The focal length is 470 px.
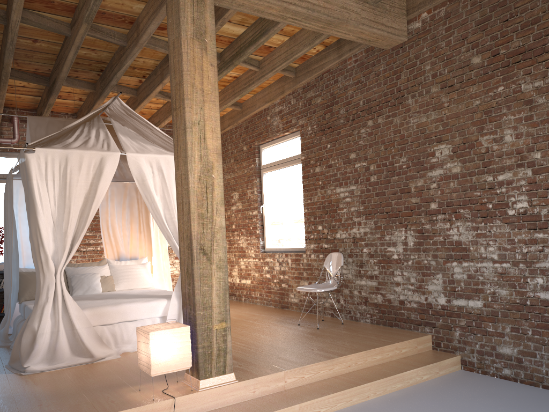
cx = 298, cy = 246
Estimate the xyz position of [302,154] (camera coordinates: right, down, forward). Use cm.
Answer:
(6, -132, 680)

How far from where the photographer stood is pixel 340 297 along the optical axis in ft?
20.6

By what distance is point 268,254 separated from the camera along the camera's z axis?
7.70m

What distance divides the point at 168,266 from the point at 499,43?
4921 millimetres

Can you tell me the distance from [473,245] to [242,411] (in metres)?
2.67

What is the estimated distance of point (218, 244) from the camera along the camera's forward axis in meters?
3.70

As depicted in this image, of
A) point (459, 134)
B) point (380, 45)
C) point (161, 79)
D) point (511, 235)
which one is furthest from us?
point (161, 79)

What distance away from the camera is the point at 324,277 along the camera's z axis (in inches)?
258

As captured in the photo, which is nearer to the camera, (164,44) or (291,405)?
(291,405)

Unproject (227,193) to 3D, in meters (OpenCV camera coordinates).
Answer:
(-1.33, -0.99, 8.82)

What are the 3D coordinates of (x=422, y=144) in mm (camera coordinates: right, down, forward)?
(1322, -1089, 5033)

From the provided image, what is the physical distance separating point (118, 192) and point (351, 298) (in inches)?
150

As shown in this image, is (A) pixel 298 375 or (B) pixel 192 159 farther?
(A) pixel 298 375

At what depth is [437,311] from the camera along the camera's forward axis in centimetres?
499

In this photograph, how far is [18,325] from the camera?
220 inches

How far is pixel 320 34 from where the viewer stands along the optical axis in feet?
17.4

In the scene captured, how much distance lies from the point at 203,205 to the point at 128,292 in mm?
3289

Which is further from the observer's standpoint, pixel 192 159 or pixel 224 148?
pixel 224 148

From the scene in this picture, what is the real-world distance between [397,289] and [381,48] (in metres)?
2.68

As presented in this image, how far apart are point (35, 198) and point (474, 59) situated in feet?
14.2

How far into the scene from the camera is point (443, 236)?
4.88 metres

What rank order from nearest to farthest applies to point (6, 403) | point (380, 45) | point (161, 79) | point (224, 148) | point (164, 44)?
point (6, 403), point (380, 45), point (164, 44), point (161, 79), point (224, 148)

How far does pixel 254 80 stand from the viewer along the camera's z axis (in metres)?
6.55
